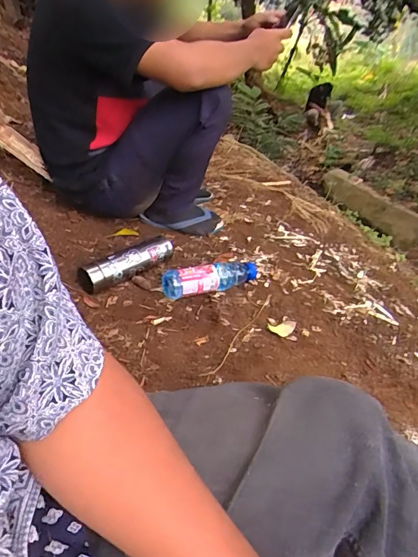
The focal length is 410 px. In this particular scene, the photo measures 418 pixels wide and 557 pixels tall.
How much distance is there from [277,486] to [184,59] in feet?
2.39

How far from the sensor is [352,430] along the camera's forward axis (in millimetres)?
405

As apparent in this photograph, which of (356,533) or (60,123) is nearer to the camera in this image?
(356,533)

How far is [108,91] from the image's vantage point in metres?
0.92

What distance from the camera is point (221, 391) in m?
0.43

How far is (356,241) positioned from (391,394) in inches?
41.64

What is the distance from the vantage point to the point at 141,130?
978 millimetres

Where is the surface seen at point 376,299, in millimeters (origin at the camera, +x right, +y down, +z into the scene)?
(465, 59, 1128)

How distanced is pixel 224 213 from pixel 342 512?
1.04 meters

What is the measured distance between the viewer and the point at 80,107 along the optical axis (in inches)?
37.29

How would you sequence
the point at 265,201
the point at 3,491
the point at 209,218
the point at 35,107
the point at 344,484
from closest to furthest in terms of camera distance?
the point at 3,491 < the point at 344,484 < the point at 35,107 < the point at 209,218 < the point at 265,201

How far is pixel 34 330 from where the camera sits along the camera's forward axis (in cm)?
24.0

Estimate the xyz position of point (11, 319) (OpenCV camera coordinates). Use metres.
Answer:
(-0.105, 0.022, 0.215)

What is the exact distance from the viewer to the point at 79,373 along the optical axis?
26.5cm

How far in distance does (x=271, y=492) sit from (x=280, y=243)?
0.94 meters

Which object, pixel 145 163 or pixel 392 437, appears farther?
pixel 145 163

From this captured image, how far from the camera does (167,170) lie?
100.2 cm

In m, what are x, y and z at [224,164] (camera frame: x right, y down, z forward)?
(0.071, -0.506, 1.809)

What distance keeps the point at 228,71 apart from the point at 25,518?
899mm

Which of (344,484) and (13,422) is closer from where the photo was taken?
(13,422)

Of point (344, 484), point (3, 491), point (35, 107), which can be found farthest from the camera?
point (35, 107)

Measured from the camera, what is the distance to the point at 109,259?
88.3 cm

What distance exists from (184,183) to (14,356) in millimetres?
839
